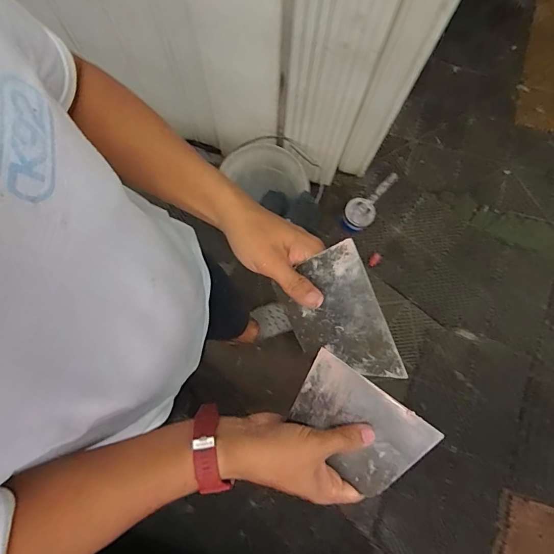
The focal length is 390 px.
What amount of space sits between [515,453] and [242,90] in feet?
5.10

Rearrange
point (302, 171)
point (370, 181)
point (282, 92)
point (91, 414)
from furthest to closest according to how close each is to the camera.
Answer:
point (370, 181), point (302, 171), point (282, 92), point (91, 414)

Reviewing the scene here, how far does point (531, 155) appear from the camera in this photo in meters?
1.65

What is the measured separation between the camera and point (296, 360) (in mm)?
1475

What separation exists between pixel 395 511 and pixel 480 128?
5.054ft

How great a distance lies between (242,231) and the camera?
385mm

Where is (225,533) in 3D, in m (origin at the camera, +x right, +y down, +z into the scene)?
(-0.179, 0.895, 1.374)

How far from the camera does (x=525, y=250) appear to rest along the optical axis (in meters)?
1.57

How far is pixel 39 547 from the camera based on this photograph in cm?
31.9

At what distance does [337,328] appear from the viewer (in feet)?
1.29

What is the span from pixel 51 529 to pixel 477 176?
69.00 inches

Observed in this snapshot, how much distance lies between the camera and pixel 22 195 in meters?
0.24

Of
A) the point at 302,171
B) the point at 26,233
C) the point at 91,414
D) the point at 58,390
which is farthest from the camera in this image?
the point at 302,171

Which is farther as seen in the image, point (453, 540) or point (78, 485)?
point (453, 540)

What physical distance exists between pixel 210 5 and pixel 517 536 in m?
1.87

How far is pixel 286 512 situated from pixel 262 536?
12.9 centimetres

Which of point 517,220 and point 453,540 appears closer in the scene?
point 453,540

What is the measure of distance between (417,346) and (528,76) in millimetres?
1299

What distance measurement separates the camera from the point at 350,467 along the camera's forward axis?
1.329 feet

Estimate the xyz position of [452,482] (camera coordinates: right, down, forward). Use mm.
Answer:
(621, 726, 1394)

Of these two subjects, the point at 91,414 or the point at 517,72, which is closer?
the point at 91,414

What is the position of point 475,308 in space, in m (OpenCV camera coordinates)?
(0.769, 0.123, 1.525)

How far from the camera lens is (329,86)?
3.337 ft
